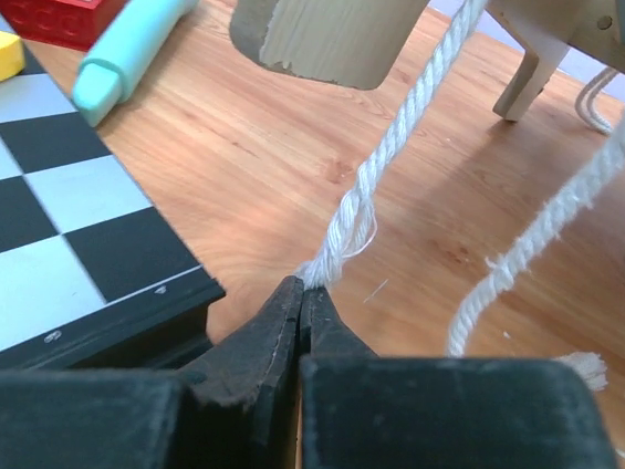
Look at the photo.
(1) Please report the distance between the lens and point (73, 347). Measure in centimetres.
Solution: 14.3 cm
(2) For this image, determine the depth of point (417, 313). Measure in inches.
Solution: 9.3 in
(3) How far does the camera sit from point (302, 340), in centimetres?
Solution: 9.9 cm
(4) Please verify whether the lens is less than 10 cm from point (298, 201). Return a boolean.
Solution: false
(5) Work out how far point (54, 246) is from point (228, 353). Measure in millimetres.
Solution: 109 mm
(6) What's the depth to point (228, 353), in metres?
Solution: 0.088 m
